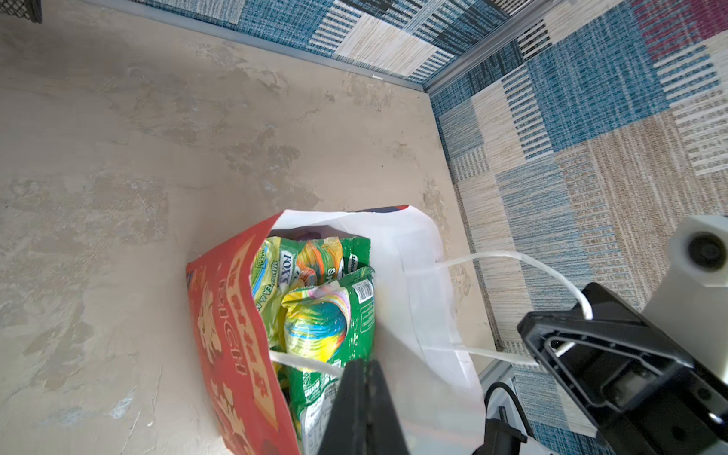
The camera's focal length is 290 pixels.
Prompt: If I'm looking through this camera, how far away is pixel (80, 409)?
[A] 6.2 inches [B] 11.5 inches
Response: [B] 11.5 inches

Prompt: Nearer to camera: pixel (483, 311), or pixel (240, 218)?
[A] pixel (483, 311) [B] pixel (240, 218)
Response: [B] pixel (240, 218)

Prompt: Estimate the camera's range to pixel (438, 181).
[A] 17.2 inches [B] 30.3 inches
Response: [B] 30.3 inches

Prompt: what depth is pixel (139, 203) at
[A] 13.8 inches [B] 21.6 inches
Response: [A] 13.8 inches

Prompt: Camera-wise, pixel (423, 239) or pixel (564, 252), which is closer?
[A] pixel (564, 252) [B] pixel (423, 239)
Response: [B] pixel (423, 239)

